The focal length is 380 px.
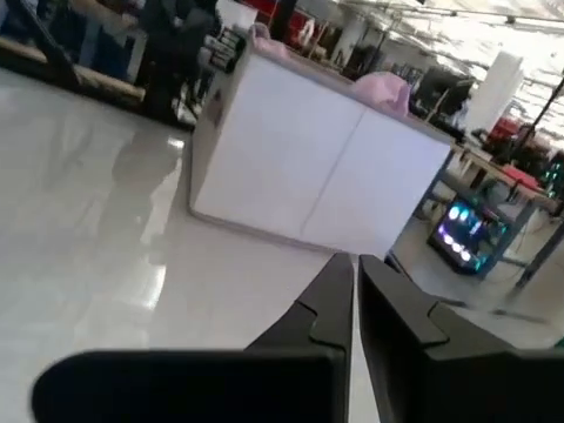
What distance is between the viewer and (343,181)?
498mm

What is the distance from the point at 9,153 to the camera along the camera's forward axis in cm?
43.6

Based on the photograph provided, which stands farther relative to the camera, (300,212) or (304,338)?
(300,212)

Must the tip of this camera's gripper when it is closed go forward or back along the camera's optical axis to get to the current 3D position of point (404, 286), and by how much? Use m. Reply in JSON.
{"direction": "back", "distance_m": 0.027}

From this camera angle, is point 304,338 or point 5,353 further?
point 5,353

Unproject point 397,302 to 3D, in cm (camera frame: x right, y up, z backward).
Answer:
(2.3, -1.8, -7.3)

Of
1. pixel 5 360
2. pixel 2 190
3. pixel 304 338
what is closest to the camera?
pixel 304 338

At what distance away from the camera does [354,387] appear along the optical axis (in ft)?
1.11

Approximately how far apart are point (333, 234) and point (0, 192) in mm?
379

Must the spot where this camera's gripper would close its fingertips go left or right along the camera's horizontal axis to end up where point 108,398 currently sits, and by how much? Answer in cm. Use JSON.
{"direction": "left", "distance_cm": 3.8}

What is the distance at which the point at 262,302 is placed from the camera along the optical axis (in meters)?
0.39

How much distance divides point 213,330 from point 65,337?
0.11 meters

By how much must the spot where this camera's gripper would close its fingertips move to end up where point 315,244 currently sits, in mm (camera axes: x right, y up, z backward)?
(29, -30, -439)

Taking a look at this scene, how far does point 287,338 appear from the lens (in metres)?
0.06

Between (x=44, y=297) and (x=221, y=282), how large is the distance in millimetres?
150

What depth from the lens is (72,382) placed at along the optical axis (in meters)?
0.04

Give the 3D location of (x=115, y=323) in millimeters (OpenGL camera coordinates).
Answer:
(-126, -86, -300)

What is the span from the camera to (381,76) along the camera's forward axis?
515mm

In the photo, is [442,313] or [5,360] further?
[5,360]

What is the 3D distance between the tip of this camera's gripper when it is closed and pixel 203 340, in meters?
0.24

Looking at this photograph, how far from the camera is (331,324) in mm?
65

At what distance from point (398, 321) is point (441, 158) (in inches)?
18.88

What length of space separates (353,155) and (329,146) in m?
0.04

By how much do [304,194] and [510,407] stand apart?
46.9cm

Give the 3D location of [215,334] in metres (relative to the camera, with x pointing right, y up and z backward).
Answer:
(-0.056, -0.105, -0.330)

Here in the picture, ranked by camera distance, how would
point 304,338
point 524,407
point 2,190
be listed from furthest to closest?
point 2,190 > point 304,338 > point 524,407

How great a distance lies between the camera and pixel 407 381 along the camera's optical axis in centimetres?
6.5
